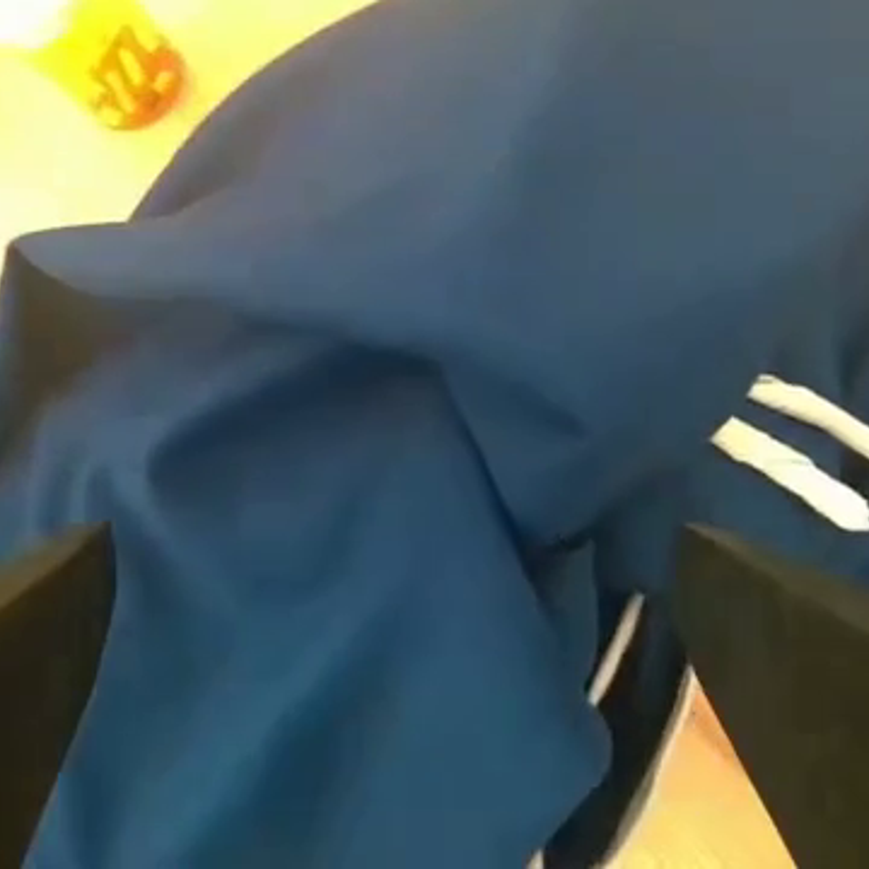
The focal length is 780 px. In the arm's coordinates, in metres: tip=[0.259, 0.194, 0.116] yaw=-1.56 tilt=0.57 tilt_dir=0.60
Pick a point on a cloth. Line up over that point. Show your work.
Cloth: pixel (377, 483)
Going straight down, the gripper lands at: (427, 562)
Error right in the picture: about -0.009 m
Error up in the picture: about 0.013 m
Picture right, in the arm's axes = (cos(yaw), sin(yaw)) = (cos(-1.56), sin(-1.56)) = (0.011, -1.000)
Picture up, in the arm's axes = (-sin(yaw), cos(yaw)) = (1.000, 0.011)
Move = error right * picture right + error up * picture up = -0.009 * (0.011, -1.000) + 0.013 * (1.000, 0.011) = (0.013, 0.009) m
New position = tip + move = (0.259, 0.194) + (0.013, 0.009) = (0.272, 0.203) m
Length of the move = sqrt(0.013^2 + 0.009^2) = 0.016 m
Lined up before moving (within 0.02 m)? 0.016 < 0.02, so yes
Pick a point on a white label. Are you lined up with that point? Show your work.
White label: pixel (812, 481)
Going straight down, the gripper lands at: (427, 562)
Error right in the picture: about 0.067 m
Error up in the picture: about 0.015 m
Picture right, in the arm's axes = (cos(yaw), sin(yaw)) = (cos(-1.56), sin(-1.56)) = (0.011, -1.000)
Picture up, in the arm's axes = (-sin(yaw), cos(yaw)) = (1.000, 0.011)
Move = error right * picture right + error up * picture up = 0.067 * (0.011, -1.000) + 0.015 * (1.000, 0.011) = (0.016, -0.067) m
New position = tip + move = (0.259, 0.194) + (0.016, -0.067) = (0.275, 0.127) m
Length of the move = sqrt(0.016^2 + (-0.067)^2) = 0.069 m
Lined up (within 0.02 m)? 0.069 >= 0.02, so no
